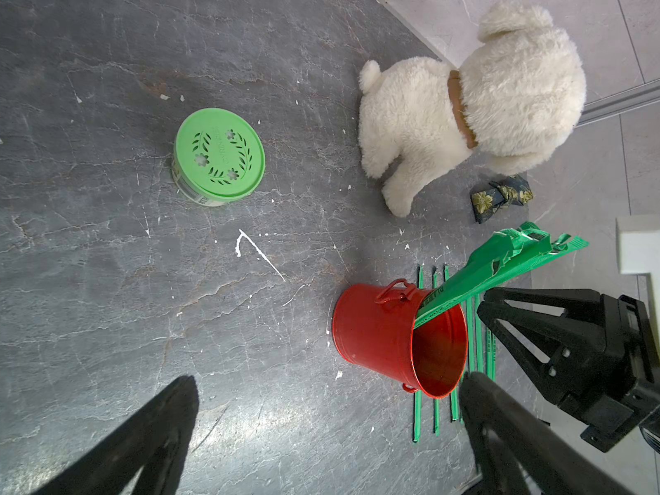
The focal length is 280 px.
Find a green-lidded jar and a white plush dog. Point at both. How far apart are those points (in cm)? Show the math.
Green-lidded jar: pixel (219, 153), depth: about 21.4 cm
White plush dog: pixel (508, 107), depth: about 26.9 cm
Gap across the image: about 26.5 cm
Depth gap = 26.9 - 21.4 = 5.5 cm
Straight-line distance = sqrt(gap across the image^2 + depth gap^2) = sqrt(26.5^2 + 5.5^2) = 27.1 cm
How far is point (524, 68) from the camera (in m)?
0.251
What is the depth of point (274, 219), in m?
0.292
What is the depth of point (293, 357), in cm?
29.2
